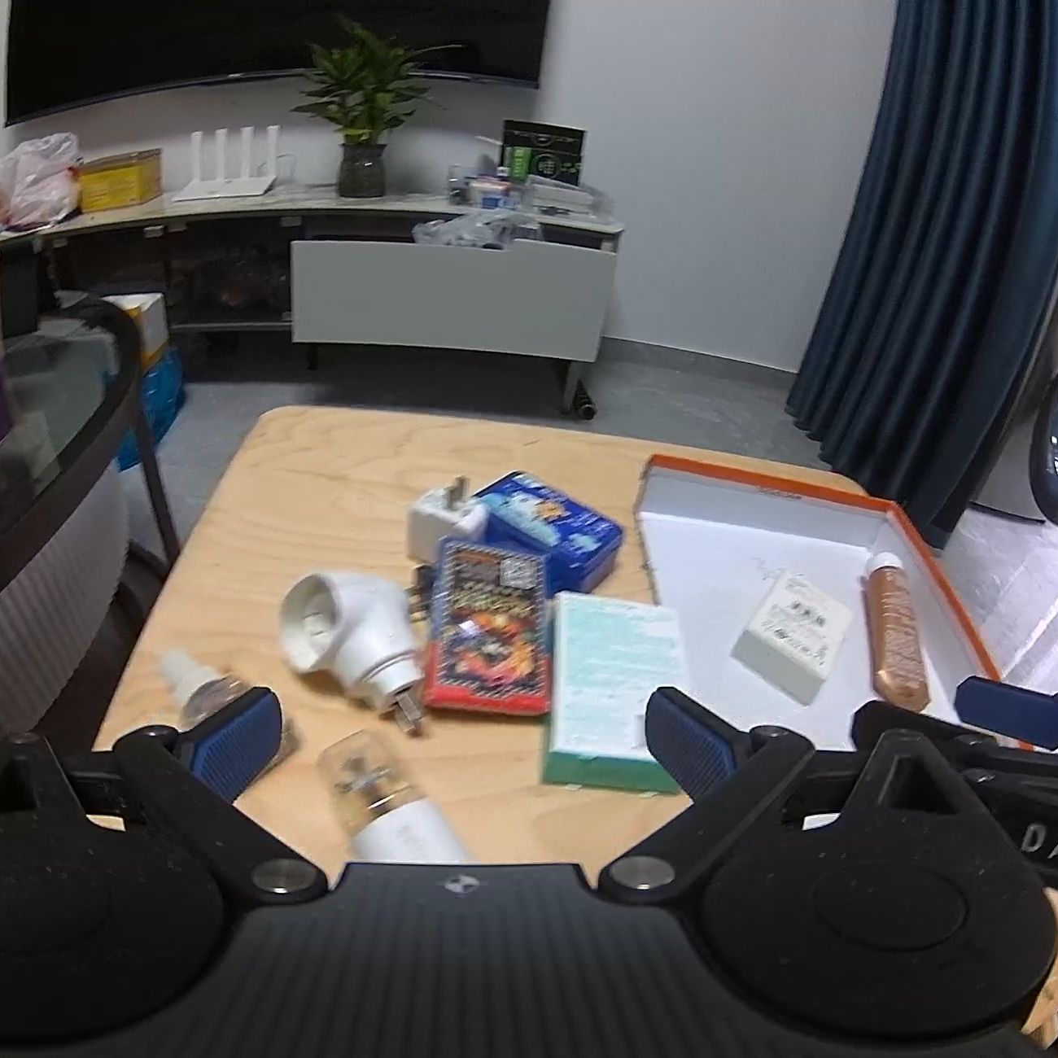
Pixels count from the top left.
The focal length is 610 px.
The distance between the camera and the white box at (x=789, y=631) comes out to 13 inches.
The distance separating the orange-rimmed tray at (x=720, y=549) and the red card pack at (x=487, y=631) is roughly 8 inches.
Weighing the wooden table at (x=322, y=472) against the teal box at (x=610, y=692) for camera distance, the nearer is the teal box.
In the comparison between the white plug adapter at (x=351, y=631) and the small white charger at (x=439, y=517), the closer to the camera is the white plug adapter.
